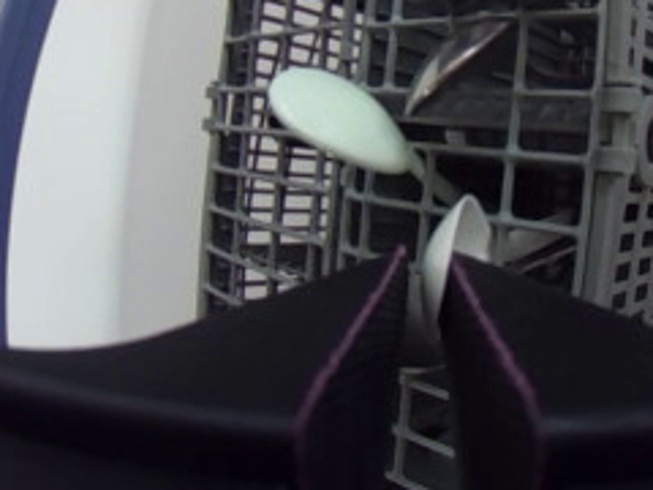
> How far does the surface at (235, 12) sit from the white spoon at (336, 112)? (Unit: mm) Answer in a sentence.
The 3D distance between the white spoon at (336, 112) and the surface at (235, 12) comes to 117 millimetres.
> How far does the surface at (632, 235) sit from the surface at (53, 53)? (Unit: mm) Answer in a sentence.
The 3D distance between the surface at (53, 53) and the surface at (632, 235) comes to 525 millimetres.
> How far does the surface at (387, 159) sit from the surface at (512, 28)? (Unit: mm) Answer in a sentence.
The 3D distance between the surface at (512, 28) and the surface at (387, 159) comes to 38 millimetres.
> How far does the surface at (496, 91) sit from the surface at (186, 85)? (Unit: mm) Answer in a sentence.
The 3D distance between the surface at (186, 85) and the surface at (496, 91) comes to 399 millimetres.
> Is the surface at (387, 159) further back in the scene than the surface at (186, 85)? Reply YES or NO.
NO
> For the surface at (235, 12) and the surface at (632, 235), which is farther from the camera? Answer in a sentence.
In this photo, of the surface at (235, 12) and the surface at (632, 235), the more distant one is the surface at (235, 12).
